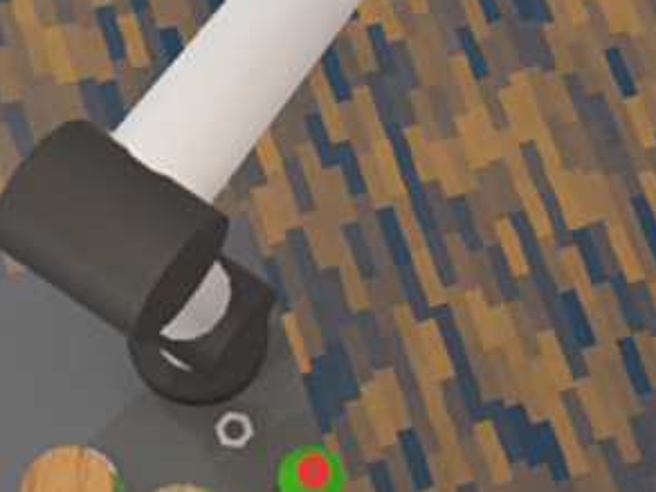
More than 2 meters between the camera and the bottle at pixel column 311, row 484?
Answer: no
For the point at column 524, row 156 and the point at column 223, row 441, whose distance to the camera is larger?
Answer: the point at column 524, row 156
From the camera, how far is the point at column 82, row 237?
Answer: 0.79 meters
